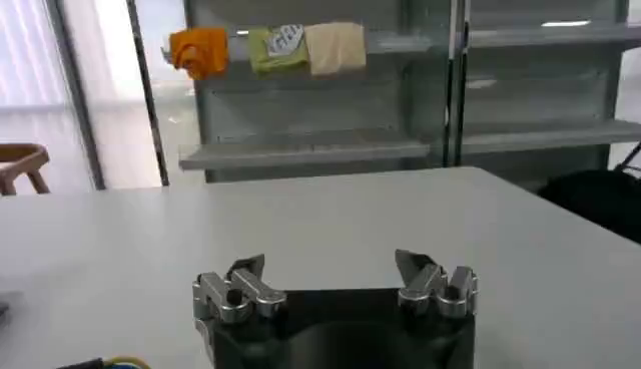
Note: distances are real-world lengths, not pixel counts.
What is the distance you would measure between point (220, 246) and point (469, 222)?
1.017 feet

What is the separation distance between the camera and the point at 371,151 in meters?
1.18

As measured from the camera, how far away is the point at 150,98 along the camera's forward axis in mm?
987

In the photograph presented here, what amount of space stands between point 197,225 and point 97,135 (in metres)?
1.66

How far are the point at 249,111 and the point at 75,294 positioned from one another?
4.121 feet

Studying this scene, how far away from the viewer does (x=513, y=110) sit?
155.9cm

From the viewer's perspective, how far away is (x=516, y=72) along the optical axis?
150.9 cm

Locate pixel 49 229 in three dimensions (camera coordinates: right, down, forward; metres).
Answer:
(-0.382, 0.056, 0.450)

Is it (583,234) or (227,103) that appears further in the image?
(227,103)

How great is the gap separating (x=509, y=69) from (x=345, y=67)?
903 mm

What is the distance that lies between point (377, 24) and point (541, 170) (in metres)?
1.08

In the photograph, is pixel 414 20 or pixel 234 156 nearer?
pixel 234 156

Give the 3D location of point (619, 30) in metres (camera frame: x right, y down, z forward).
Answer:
(1.051, -0.560, 1.147)

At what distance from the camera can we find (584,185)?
1322 millimetres

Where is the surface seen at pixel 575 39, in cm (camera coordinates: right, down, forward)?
(88.1, -52.1, 112.6)

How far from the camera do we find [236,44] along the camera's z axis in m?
1.08

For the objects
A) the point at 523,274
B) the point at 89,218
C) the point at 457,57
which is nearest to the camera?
the point at 523,274

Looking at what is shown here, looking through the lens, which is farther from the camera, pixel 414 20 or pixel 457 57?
pixel 414 20

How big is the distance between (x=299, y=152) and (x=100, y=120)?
47.91 inches

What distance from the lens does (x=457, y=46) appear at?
1.00 metres

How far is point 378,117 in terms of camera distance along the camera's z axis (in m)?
1.52

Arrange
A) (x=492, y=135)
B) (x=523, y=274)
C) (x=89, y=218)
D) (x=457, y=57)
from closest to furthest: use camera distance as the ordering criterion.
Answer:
(x=523, y=274) → (x=89, y=218) → (x=457, y=57) → (x=492, y=135)

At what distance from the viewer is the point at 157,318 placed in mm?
268
